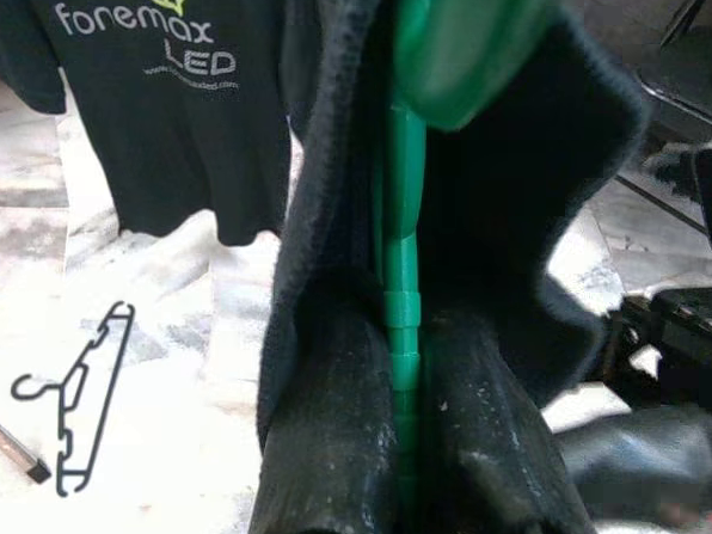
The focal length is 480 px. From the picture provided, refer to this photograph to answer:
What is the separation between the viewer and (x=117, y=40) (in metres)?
0.606

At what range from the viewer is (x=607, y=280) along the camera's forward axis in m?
1.107

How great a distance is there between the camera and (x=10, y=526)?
2.464ft

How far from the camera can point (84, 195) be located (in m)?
1.135

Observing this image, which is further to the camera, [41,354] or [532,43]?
[41,354]

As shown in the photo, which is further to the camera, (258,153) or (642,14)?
(642,14)

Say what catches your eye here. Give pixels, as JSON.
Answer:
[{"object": "green hanger", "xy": [401, 286]}]

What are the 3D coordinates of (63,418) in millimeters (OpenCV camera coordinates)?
(-521, 271, 844)

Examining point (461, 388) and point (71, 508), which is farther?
point (71, 508)

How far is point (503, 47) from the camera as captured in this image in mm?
66

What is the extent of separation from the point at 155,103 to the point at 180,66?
3.46 inches

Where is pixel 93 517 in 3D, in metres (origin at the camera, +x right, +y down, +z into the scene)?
(-0.424, 0.406, 0.763)

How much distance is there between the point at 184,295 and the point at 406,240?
99.1cm

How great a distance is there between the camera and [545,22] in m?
0.063

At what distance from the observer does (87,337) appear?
931 mm

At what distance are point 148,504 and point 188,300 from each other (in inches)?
15.12

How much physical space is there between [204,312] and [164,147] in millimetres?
357

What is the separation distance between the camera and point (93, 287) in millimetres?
994
